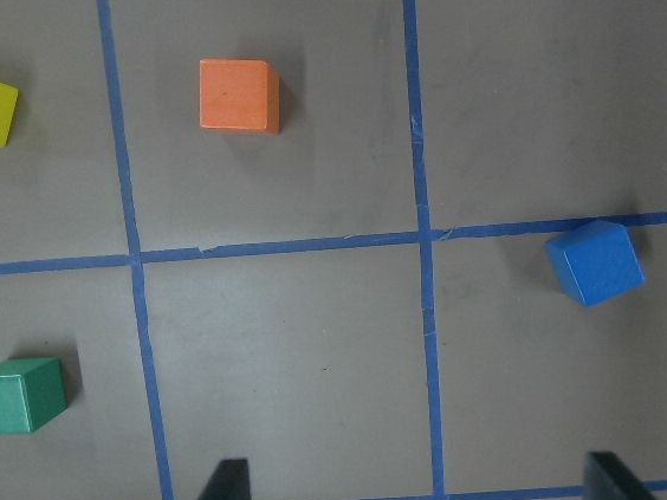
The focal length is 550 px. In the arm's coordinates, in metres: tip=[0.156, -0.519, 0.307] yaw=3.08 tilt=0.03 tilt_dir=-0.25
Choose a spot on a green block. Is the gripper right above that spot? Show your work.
Green block: pixel (27, 384)
Where the gripper would land: (397, 305)
Offset right in the picture ≈ -0.296 m
Offset up in the picture ≈ -0.054 m
Picture right, in the arm's axes = (cos(yaw), sin(yaw)) = (cos(3.08), sin(3.08)) = (-0.998, 0.062)
Picture up, in the arm's axes = (-sin(yaw), cos(yaw)) = (-0.062, -0.998)
Move = offset right × picture right + offset up × picture up = -0.296 × (-0.998, 0.062) + (-0.054) × (-0.062, -0.998) = (0.299, 0.036) m
New position = tip + move = (0.156, -0.519) + (0.299, 0.036) = (0.455, -0.483) m
Distance to move = √(0.299² + 0.036²) = 0.301 m
Lined up (within 0.02 m)? 0.301 ≥ 0.02, so no
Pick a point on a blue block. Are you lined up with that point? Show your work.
Blue block: pixel (595, 260)
Where the gripper would land: (397, 305)
Offset right in the picture ≈ 0.149 m
Offset up in the picture ≈ 0.041 m
Picture right, in the arm's axes = (cos(yaw), sin(yaw)) = (cos(3.08), sin(3.08)) = (-0.998, 0.062)
Picture up, in the arm's axes = (-sin(yaw), cos(yaw)) = (-0.062, -0.998)
Move = offset right × picture right + offset up × picture up = 0.149 × (-0.998, 0.062) + 0.041 × (-0.062, -0.998) = (-0.151, -0.032) m
New position = tip + move = (0.156, -0.519) + (-0.151, -0.032) = (0.005, -0.551) m
Distance to move = √((-0.151)² + (-0.032)²) = 0.154 m
Lined up (within 0.02 m)? 0.154 ≥ 0.02, so no
